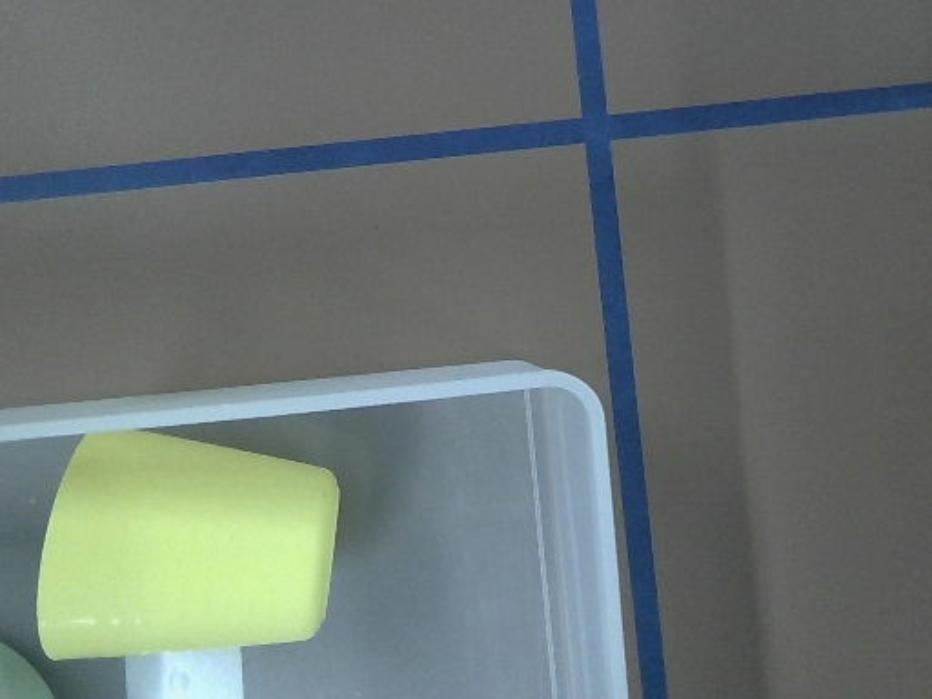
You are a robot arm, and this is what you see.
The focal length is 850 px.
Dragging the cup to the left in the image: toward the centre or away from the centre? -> away from the centre
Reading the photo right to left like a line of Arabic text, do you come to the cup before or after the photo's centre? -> after
